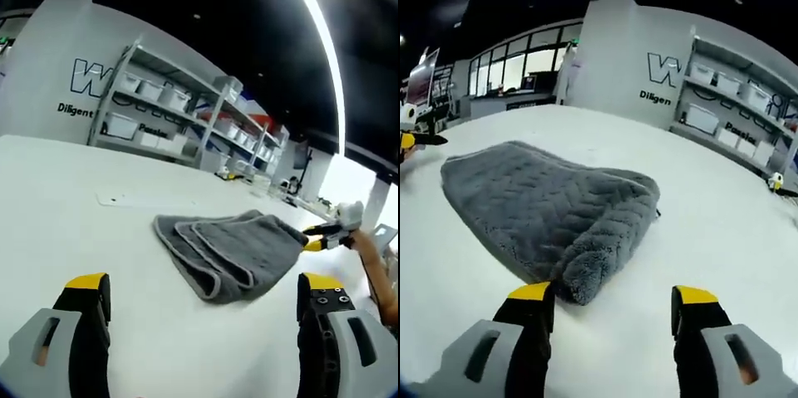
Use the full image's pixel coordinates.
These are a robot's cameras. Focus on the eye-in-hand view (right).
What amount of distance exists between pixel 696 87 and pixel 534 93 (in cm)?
222.6

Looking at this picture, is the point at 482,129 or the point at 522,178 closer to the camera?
the point at 522,178

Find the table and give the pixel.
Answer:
(732,232)

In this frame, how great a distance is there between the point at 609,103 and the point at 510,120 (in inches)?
86.08

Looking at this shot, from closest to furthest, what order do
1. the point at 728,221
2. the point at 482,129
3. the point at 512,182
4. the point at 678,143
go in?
the point at 512,182
the point at 728,221
the point at 482,129
the point at 678,143

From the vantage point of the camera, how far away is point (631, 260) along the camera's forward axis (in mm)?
173

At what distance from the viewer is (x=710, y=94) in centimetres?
169.9

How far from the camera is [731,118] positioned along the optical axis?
170.1 cm

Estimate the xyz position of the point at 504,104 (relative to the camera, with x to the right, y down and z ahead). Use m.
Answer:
(-1.255, -1.240, 1.815)

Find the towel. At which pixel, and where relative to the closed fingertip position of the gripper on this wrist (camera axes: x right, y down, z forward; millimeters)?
(549, 207), offset (-67, -53, 45)

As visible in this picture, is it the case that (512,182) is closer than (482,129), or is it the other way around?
(512,182)

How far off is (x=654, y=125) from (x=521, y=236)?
2.60 meters

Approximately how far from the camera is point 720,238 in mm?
217

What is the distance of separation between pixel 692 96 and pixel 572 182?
2.50 m

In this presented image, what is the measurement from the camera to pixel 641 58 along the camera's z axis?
6.118 feet

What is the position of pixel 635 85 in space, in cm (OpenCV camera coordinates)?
(49.8, -165.9, 213.8)

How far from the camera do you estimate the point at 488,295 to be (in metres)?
0.12

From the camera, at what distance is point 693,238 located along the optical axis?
0.693 ft

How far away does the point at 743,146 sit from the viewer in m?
1.43
